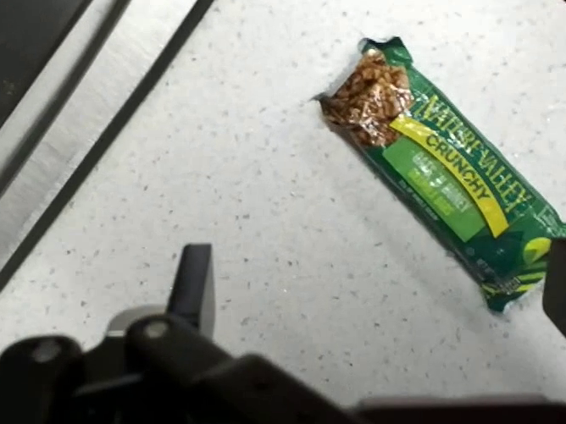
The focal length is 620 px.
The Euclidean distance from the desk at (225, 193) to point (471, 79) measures 0.125 m.
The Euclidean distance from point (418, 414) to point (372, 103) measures 0.189 m.
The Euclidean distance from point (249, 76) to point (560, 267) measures 0.177 m.
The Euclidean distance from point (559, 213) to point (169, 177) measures 0.183 m.
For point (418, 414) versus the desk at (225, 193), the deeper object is the desk at (225, 193).
